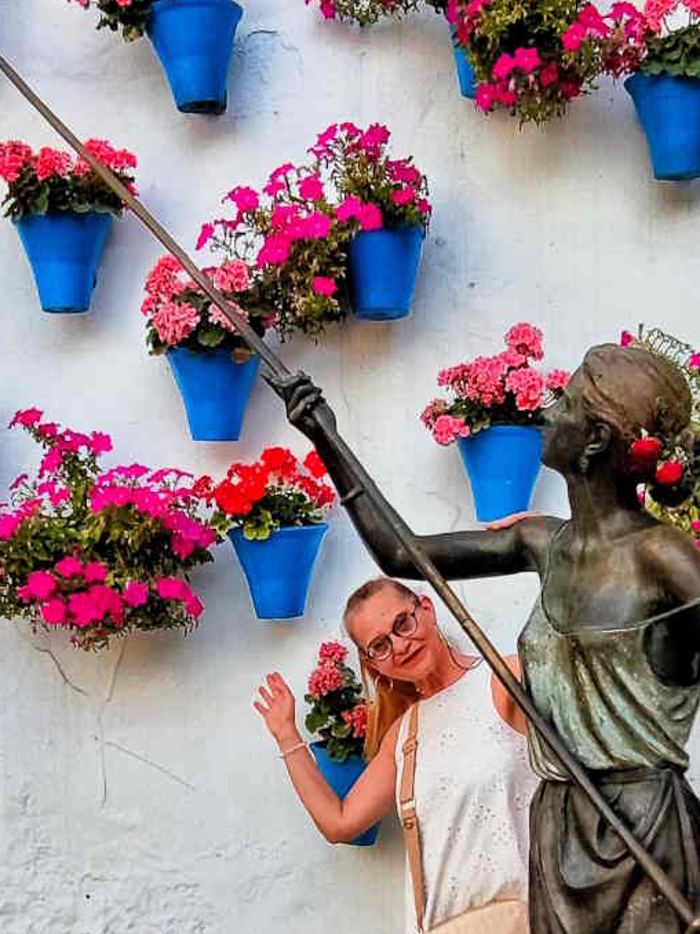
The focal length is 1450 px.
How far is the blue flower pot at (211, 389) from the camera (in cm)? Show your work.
Endpoints: (213, 350), (213, 443)
Physical size ≈ 24.5 cm
Size in the image = 443 - 350 = 93 px
Distance from the camera = focal length × physical size / size in the image = 1450 × 24.5 / 93 = 382.0 cm
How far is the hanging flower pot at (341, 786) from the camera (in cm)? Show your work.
Endpoints: (314, 743), (364, 846)
Physical size ≈ 30.4 cm
Size in the image = √((364 - 314)² + (846 - 743)²) = 114 px
Distance from the camera = focal length × physical size / size in the image = 1450 × 30.4 / 114 = 386.7 cm
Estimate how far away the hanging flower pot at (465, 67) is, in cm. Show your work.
Endpoints: (459, 43), (468, 100)
Physical size ≈ 15.7 cm
Size in the image = √((468 - 459)² + (100 - 43)²) = 58 px
Distance from the camera = focal length × physical size / size in the image = 1450 × 15.7 / 58 = 392.5 cm
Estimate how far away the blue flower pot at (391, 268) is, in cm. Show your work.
Endpoints: (386, 227), (386, 322)
Physical size ≈ 24.7 cm
Size in the image = 322 - 227 = 95 px
Distance from the camera = focal length × physical size / size in the image = 1450 × 24.7 / 95 = 377.0 cm
